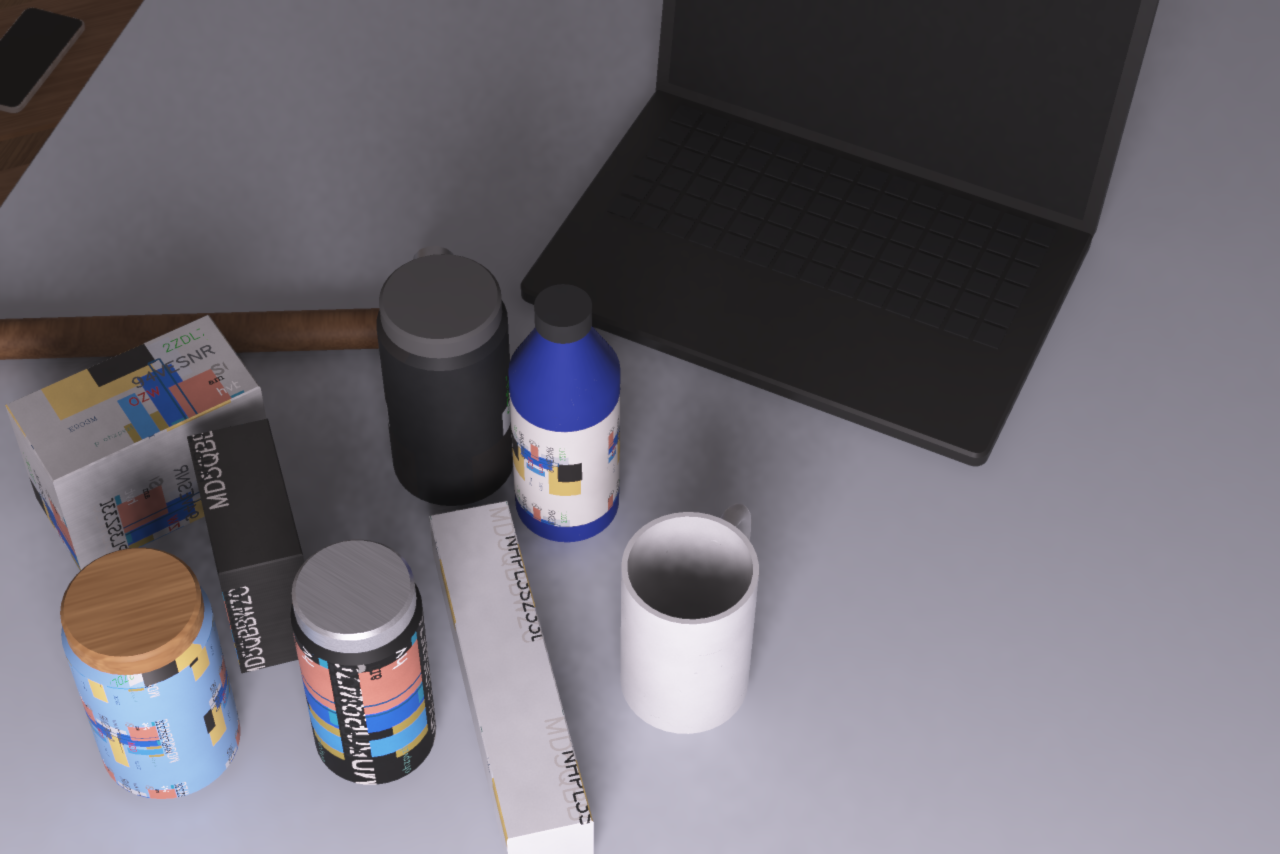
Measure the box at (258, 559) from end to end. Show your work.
Actual size ≈ 13.0 cm
Edges: (228, 427), (283, 662)
Apparent size = √((283 - 228)² + (662 - 427)²) = 241 px
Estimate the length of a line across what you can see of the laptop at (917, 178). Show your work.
Actual size ≈ 30.6 cm
Edges: (656, 82), (1090, 242)
Apparent size = √((1090 - 656)² + (242 - 82)²) = 463 px
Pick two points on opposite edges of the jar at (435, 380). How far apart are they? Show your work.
Actual size ≈ 6.8 cm
Edges: (383, 384), (508, 376)
Apparent size = √((508 - 383)² + (384 - 376)²) = 125 px
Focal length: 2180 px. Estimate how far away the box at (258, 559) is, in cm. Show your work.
Depth = focal length · actual size / apparent size = 2180 · 13.0 / 241 = 117.6 cm
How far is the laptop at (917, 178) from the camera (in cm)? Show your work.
Depth = focal length · actual size / apparent size = 2180 · 30.6 / 463 = 144.1 cm
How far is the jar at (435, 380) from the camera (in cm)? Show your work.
Depth = focal length · actual size / apparent size = 2180 · 6.8 / 125 = 118.6 cm
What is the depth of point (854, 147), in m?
1.416
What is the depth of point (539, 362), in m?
1.138
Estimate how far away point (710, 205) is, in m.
1.389
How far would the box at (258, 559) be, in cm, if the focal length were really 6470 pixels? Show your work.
Depth = focal length · actual size / apparent size = 6470 · 13.0 / 241 = 349.0 cm
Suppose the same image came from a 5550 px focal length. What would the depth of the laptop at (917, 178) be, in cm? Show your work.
Depth = focal length · actual size / apparent size = 5550 · 30.6 / 463 = 366.8 cm
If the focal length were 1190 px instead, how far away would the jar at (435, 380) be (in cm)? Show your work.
Depth = focal length · actual size / apparent size = 1190 · 6.8 / 125 = 64.7 cm
